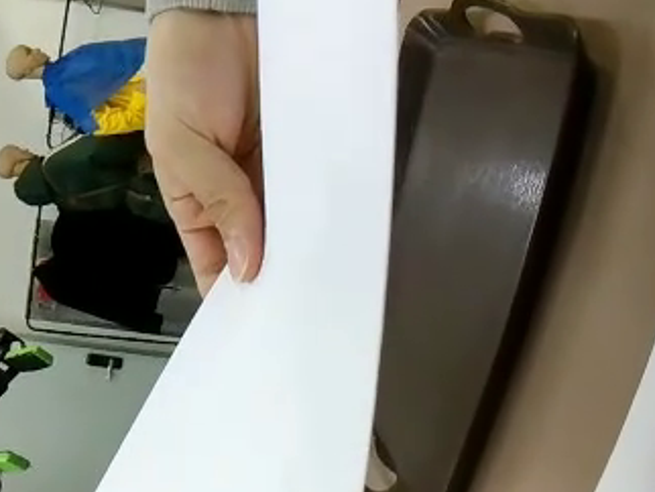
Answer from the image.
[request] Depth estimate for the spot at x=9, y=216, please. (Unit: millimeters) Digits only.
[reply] 4084
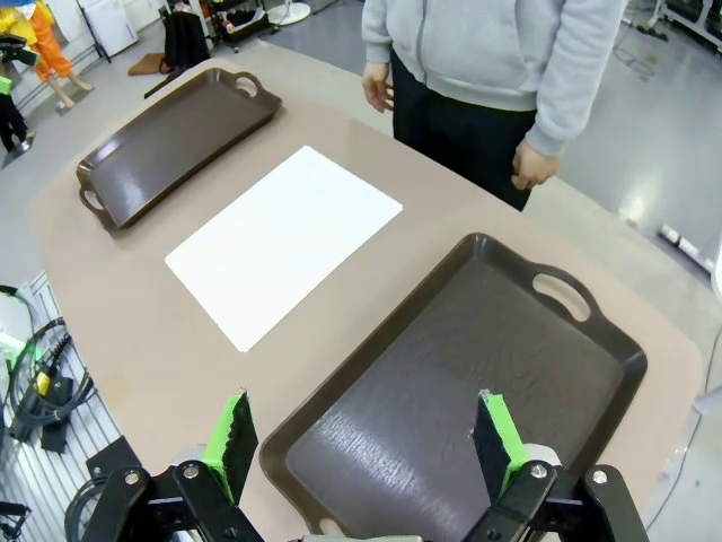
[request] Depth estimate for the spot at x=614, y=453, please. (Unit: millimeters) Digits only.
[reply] 382
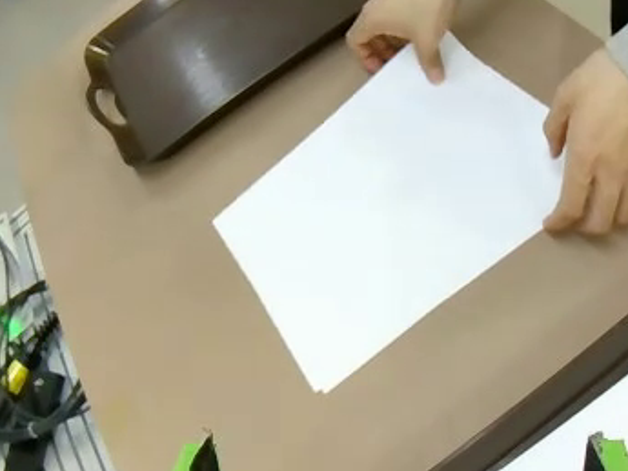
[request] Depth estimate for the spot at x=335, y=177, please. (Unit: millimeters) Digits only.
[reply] 603
